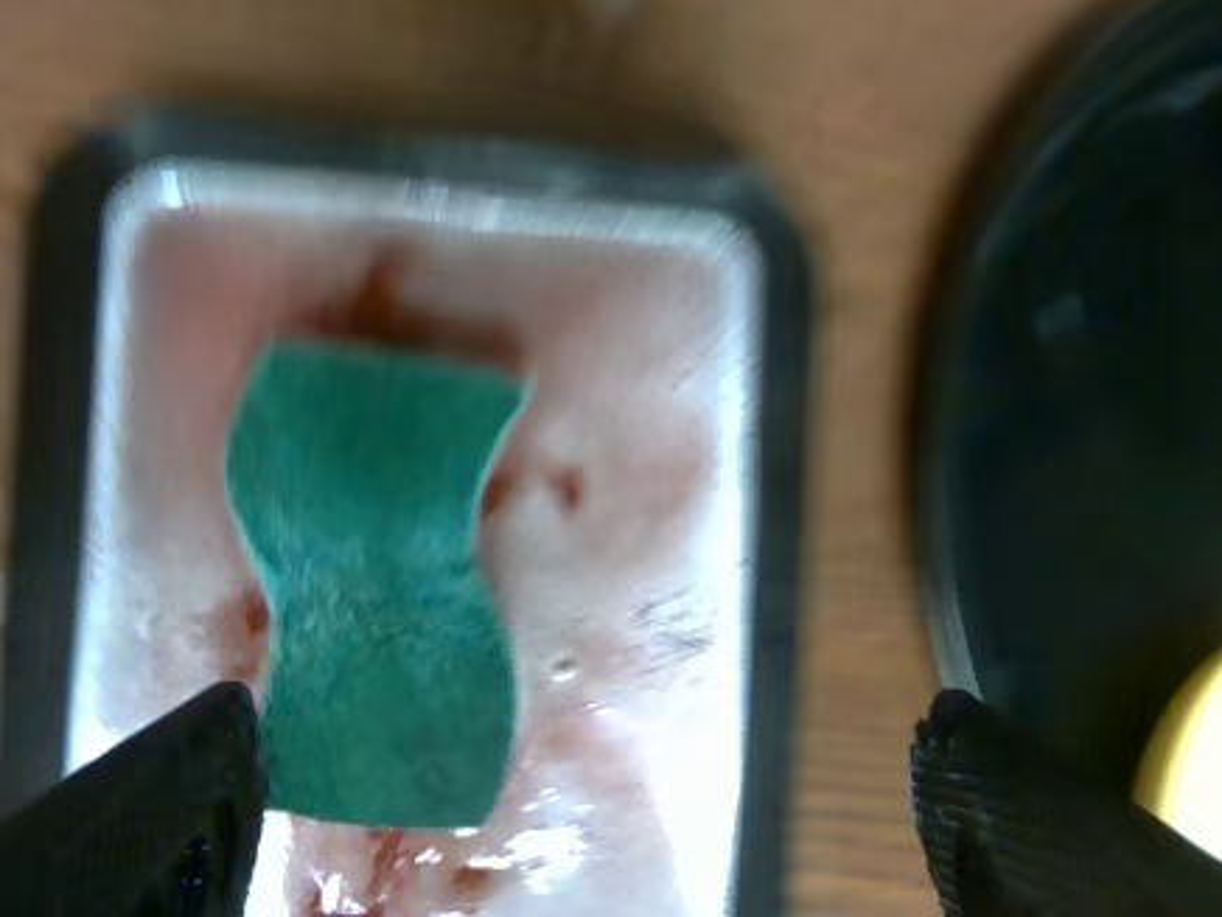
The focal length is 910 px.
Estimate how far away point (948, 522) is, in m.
0.274
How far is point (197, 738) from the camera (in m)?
0.082
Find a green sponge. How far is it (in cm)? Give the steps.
Position in the image: (368, 436)
Edge pixels: (363, 822), (379, 351)
Size in the image = sqrt((379 - 363)**2 + (822 - 351)**2) = 471 px
Real size ~ 11.6 cm
Depth = focal length * real size / size in the image = 910 * 11.6 / 471 = 22.4 cm
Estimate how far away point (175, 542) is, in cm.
23.5
